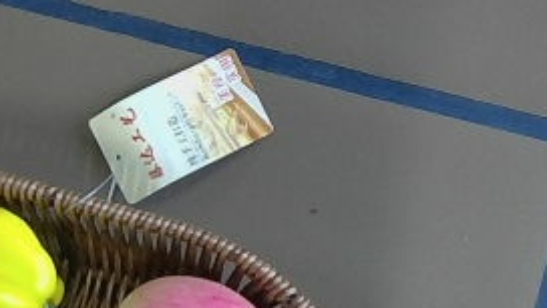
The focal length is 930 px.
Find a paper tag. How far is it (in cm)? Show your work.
Position in the image: (192, 119)
Opposite edges: (106, 162), (252, 89)
Apparent size = sqrt((252 - 106)**2 + (162 - 89)**2) = 163 px
Actual size ~ 7.2 cm
Depth = focal length * actual size / apparent size = 930 * 7.2 / 163 = 41.1 cm
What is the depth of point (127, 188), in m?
0.411
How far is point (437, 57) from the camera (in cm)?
41.1
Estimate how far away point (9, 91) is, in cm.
42.2
